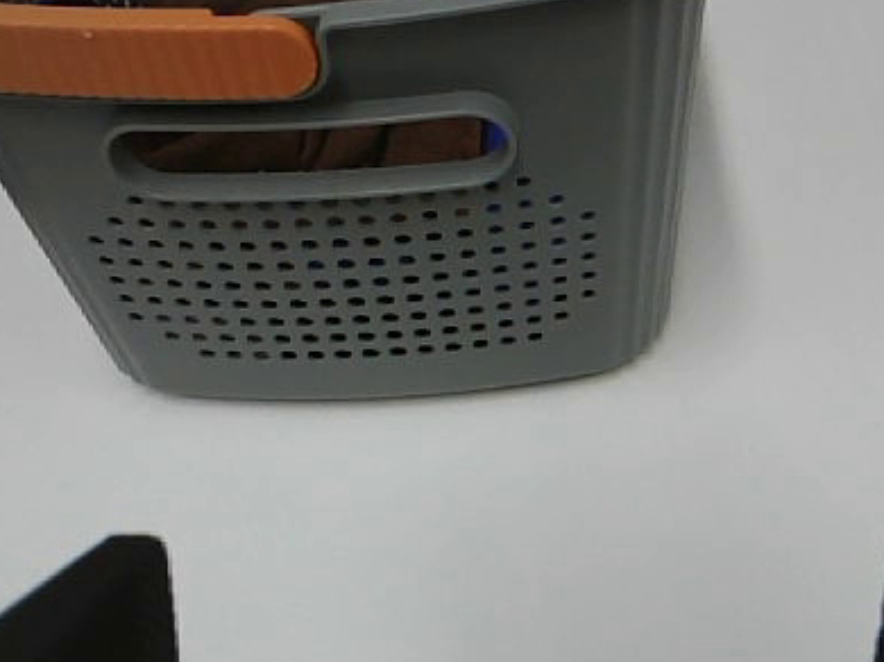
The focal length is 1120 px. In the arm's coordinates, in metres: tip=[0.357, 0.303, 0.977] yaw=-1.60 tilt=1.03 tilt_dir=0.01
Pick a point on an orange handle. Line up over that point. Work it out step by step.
Orange handle: at (53, 37)
Going straight down, the gripper lands: below the picture
Gap right in the picture ≈ -0.130 m
Gap up in the picture ≈ 0.195 m
Picture right, in the arm's axes = (cos(yaw), sin(yaw)) = (cos(-1.60), sin(-1.60)) = (-0.029, -1.000)
Picture up, in the arm's axes = (-sin(yaw), cos(yaw)) = (1.000, -0.029)
Move = gap right * picture right + gap up * picture up = -0.130 * (-0.029, -1.000) + 0.195 * (1.000, -0.029) = (0.199, 0.124) m
New position = tip + move = (0.357, 0.303) + (0.199, 0.124) = (0.556, 0.427) m
Distance to move = sqrt(0.199^2 + 0.124^2) = 0.234 m
Lined up already (within 0.02 m)? 0.234 >= 0.02, so no
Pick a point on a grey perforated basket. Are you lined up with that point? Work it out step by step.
Grey perforated basket: at (370, 268)
Going straight down, the gripper lands: below the picture
Gap right in the picture ≈ -0.060 m
Gap up in the picture ≈ 0.197 m
Picture right, in the arm's axes = (cos(yaw), sin(yaw)) = (cos(-1.60), sin(-1.60)) = (-0.029, -1.000)
Picture up, in the arm's axes = (-sin(yaw), cos(yaw)) = (1.000, -0.029)
Move = gap right * picture right + gap up * picture up = -0.060 * (-0.029, -1.000) + 0.197 * (1.000, -0.029) = (0.199, 0.054) m
New position = tip + move = (0.357, 0.303) + (0.199, 0.054) = (0.556, 0.357) m
Distance to move = sqrt(0.199^2 + 0.054^2) = 0.206 m
Lined up (within 0.02 m)? 0.206 >= 0.02, so no
